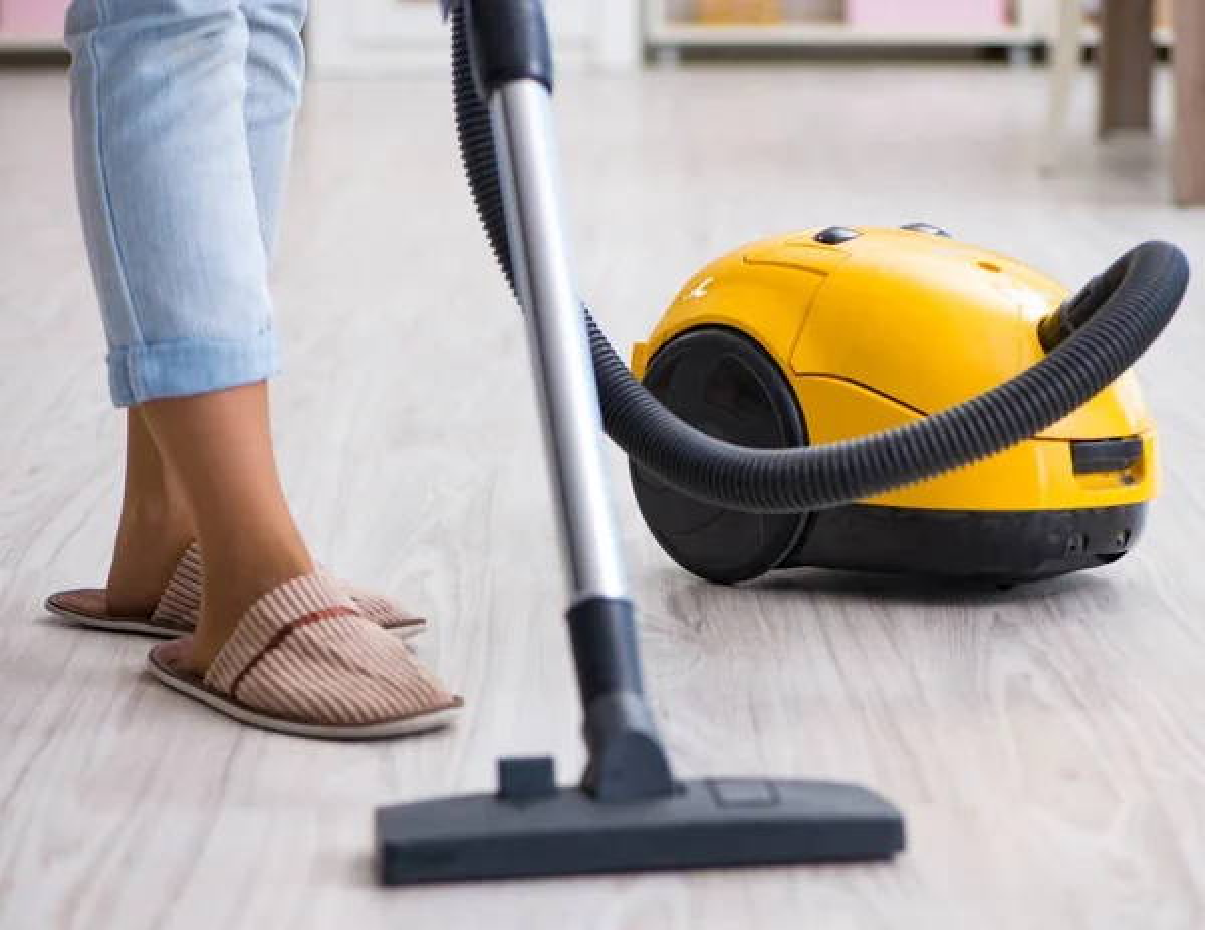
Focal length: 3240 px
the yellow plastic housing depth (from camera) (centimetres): 207
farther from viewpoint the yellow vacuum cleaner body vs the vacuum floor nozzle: yellow vacuum cleaner body
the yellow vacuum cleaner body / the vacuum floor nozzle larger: yellow vacuum cleaner body
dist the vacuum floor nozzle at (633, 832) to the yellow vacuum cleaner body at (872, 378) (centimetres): 52
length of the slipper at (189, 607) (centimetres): 24
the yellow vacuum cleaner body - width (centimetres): 23
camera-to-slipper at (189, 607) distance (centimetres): 207
